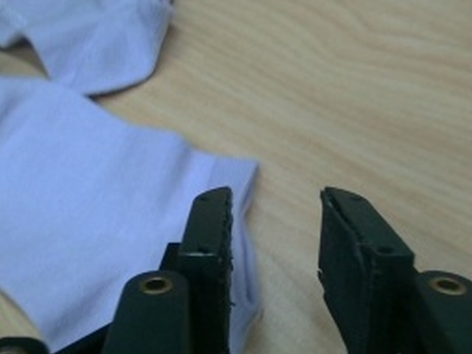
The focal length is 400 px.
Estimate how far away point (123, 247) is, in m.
0.14
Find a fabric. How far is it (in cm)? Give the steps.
Location: (52, 189)
Edges: (33, 320), (112, 116)
Span in pixels = sqrt((112 - 33)**2 + (320 - 116)**2) = 219 px
Real span ~ 8.8 cm
Depth = focal length * real span / span in pixels = 400 * 8.8 / 219 = 16.1 cm
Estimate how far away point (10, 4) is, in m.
0.23
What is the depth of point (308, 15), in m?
0.20
